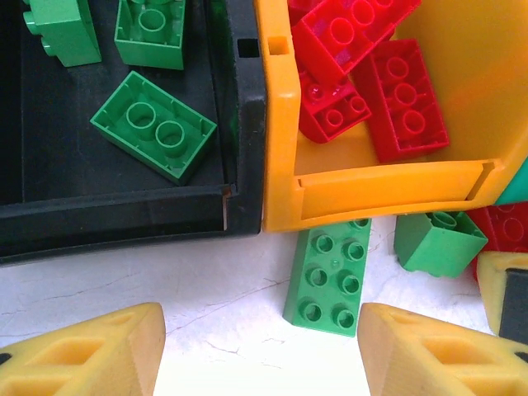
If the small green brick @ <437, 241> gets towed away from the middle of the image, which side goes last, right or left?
left

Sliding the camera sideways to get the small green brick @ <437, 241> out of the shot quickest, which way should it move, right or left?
left

